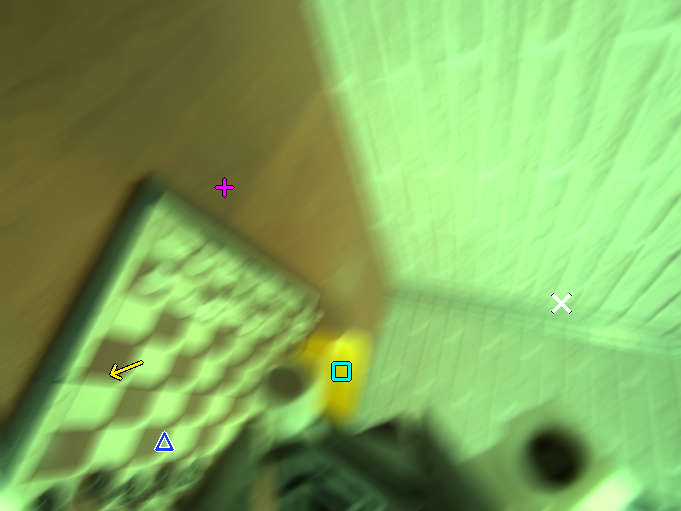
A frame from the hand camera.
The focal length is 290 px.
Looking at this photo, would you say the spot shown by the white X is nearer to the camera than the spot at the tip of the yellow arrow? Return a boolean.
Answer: false
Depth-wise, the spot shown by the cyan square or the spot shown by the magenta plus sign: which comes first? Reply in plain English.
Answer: The spot shown by the magenta plus sign, I think.
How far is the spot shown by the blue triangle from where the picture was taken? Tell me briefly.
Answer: Estimated at 262 mm.
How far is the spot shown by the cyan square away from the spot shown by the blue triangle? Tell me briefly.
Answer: Approximately 343 mm.
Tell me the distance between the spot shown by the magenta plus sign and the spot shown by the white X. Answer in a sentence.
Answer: The distance is about 802 mm.
